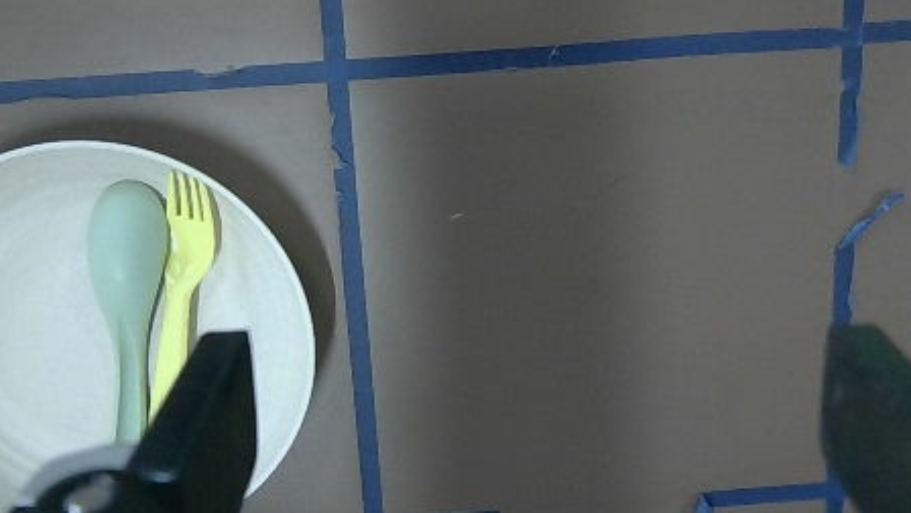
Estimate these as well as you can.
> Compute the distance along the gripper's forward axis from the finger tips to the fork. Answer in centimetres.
26.6
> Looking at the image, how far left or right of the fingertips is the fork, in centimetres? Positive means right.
-14.3
